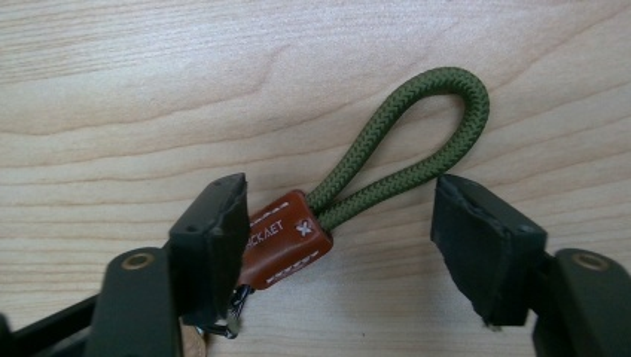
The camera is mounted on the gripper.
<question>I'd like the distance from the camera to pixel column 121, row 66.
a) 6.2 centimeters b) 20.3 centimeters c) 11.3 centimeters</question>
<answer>c) 11.3 centimeters</answer>
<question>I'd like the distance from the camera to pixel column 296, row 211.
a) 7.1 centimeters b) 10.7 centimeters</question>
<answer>b) 10.7 centimeters</answer>
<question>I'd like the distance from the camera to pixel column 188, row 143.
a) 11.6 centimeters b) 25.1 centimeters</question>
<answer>a) 11.6 centimeters</answer>
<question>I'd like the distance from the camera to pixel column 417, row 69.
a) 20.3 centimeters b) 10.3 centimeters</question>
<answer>b) 10.3 centimeters</answer>
